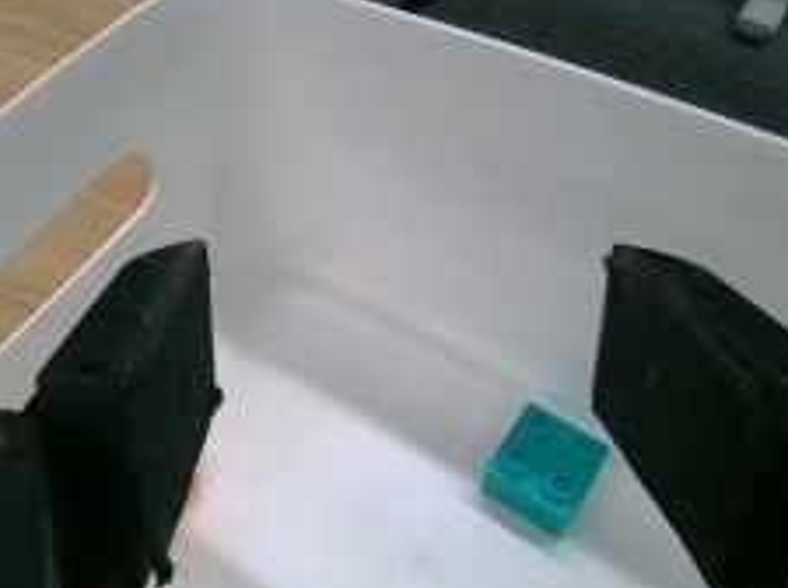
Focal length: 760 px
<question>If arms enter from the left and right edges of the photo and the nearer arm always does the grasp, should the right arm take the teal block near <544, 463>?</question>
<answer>Yes</answer>
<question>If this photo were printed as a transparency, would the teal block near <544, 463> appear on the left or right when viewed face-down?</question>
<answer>Left</answer>
